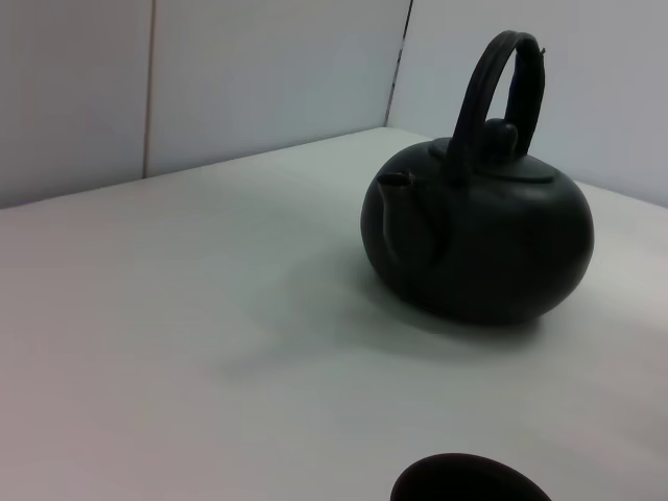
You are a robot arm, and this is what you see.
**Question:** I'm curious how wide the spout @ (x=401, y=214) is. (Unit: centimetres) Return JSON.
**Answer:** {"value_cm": 2.0}

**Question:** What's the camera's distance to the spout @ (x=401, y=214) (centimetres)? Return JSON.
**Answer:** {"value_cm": 30.3}

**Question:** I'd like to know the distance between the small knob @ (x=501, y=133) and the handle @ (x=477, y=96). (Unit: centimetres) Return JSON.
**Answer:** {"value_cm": 4.0}

